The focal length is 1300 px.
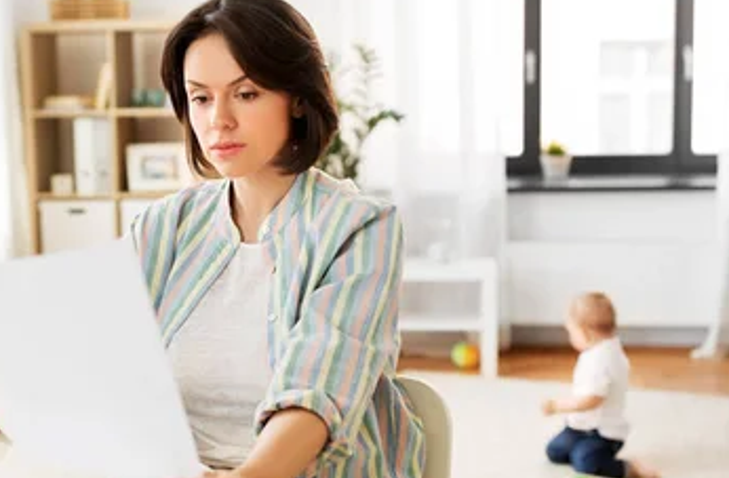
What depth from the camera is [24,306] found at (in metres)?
1.02

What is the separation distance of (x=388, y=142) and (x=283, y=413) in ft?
12.8

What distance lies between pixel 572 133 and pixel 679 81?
470mm

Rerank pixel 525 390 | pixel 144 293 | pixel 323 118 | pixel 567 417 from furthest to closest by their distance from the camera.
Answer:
pixel 525 390 > pixel 567 417 > pixel 323 118 > pixel 144 293

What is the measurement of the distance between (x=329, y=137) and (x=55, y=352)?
53 centimetres

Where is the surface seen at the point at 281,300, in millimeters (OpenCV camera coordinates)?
(-89, 66, 1392)

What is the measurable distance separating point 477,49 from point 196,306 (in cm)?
375

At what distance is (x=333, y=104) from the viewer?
148cm

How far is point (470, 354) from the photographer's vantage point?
4879 mm

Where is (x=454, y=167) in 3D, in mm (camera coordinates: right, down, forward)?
(348, -280, 5097)

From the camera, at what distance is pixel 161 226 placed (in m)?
1.53

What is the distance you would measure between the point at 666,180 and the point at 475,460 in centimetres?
203

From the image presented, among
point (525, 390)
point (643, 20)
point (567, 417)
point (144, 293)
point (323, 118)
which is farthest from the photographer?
point (643, 20)

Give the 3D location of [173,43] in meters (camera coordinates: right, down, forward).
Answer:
(-0.22, -0.22, 1.46)

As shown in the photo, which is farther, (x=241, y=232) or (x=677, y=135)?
(x=677, y=135)

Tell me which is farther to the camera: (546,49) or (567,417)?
(546,49)

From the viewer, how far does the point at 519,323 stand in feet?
17.0

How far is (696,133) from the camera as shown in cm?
528

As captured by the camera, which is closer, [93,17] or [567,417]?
[567,417]

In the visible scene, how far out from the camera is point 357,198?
144 centimetres

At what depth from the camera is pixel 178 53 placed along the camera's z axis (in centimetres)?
147

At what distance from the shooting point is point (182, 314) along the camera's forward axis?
4.79 feet

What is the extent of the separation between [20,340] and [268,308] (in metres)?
0.44
